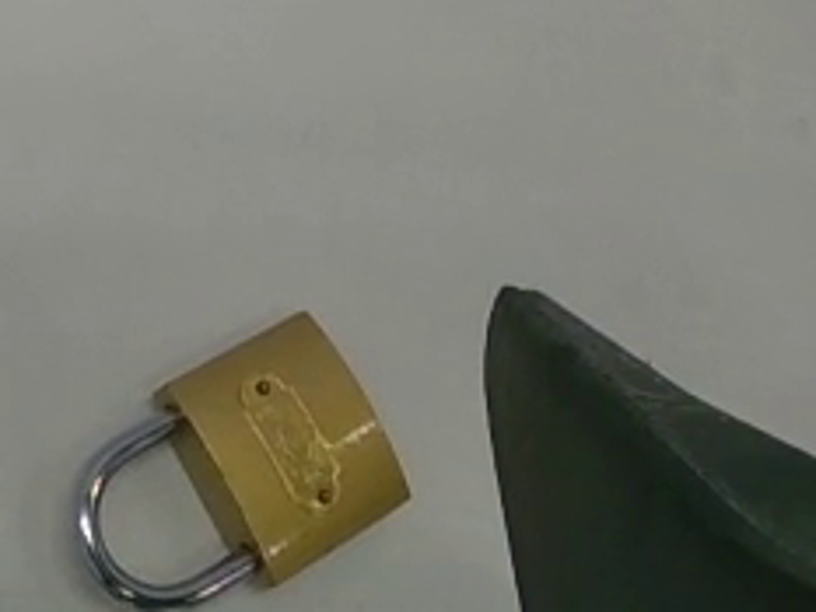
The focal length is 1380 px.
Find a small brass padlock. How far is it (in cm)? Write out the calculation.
Pixel: (271, 424)
Endpoints: (89, 556), (369, 404)
Apparent size = √((369 − 89)² + (556 − 404)²) = 319 px
Actual size ≈ 6.9 cm
Depth = focal length × actual size ÷ apparent size = 1380 × 6.9 ÷ 319 = 29.8 cm
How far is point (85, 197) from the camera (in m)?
0.313
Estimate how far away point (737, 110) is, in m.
0.398
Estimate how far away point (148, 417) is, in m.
0.299
